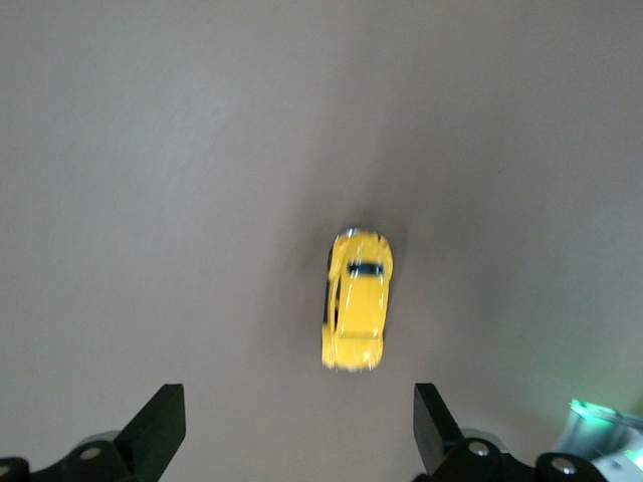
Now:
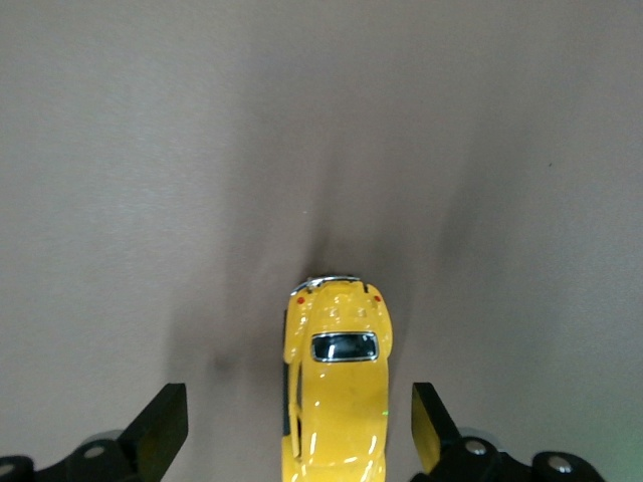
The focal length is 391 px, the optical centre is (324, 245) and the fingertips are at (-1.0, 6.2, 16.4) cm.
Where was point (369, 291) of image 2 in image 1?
[381, 240]
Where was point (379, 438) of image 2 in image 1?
[379, 329]
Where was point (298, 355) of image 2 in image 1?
[338, 273]
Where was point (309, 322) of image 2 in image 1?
[345, 255]
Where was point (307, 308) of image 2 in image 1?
[345, 247]
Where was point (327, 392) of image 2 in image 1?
[352, 296]
